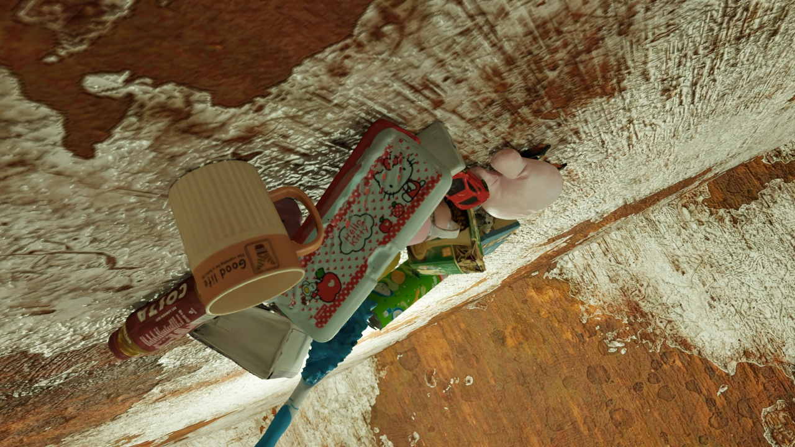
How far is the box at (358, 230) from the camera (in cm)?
53.5
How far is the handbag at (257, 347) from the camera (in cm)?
81.1
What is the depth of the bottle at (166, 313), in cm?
68.8
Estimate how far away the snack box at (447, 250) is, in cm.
84.8
